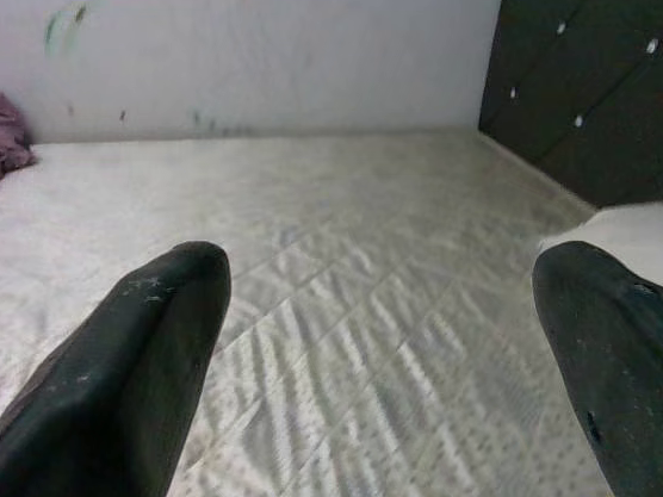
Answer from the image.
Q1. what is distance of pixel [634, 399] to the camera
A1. Close to 2.7in.

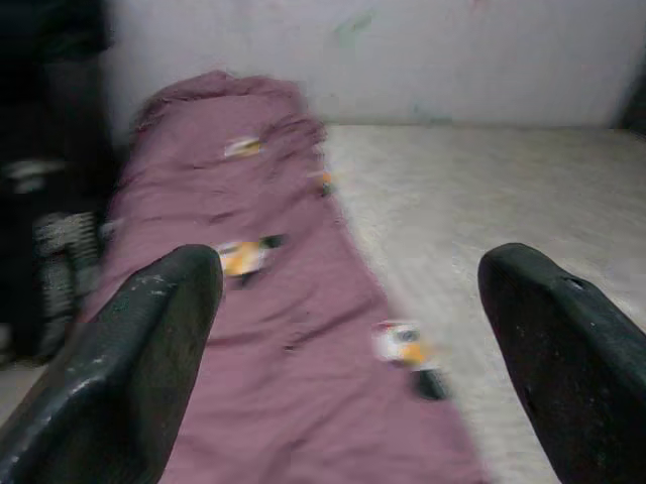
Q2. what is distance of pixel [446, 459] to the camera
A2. Close to 16.9in.

